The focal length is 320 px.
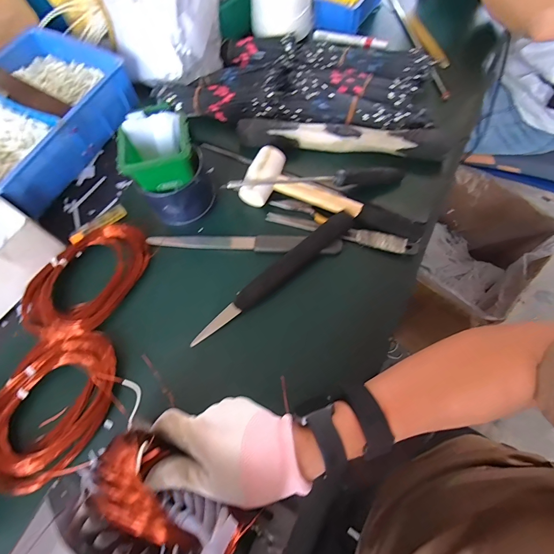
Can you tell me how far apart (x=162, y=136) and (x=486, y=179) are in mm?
822

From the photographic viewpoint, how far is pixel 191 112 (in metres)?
0.55

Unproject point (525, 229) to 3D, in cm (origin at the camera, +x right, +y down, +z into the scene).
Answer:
(64.5, -12.4, 82.4)

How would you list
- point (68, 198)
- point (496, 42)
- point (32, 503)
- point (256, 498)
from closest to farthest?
point (256, 498) → point (32, 503) → point (68, 198) → point (496, 42)

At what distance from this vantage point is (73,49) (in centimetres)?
55.7

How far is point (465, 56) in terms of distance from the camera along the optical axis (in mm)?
680

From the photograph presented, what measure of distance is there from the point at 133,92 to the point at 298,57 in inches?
11.76

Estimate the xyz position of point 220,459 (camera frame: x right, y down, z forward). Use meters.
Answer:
(-0.045, 0.144, 0.251)

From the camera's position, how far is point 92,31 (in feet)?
2.00

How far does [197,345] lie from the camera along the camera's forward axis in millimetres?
406

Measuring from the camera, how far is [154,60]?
53.9 centimetres

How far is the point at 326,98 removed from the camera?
516 millimetres

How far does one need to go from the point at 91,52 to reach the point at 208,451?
66.0 centimetres

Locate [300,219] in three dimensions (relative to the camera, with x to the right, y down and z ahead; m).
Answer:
(0.035, -0.084, 0.466)

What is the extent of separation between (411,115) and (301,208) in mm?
234

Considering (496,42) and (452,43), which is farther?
(452,43)

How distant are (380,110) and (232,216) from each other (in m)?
0.28

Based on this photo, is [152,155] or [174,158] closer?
[174,158]

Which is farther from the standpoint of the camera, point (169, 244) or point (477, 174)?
point (477, 174)

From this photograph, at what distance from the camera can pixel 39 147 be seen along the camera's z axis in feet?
1.54

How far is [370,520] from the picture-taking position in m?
0.41

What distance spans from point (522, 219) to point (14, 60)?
113.2cm

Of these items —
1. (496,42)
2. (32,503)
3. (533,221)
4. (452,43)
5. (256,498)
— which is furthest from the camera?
(533,221)
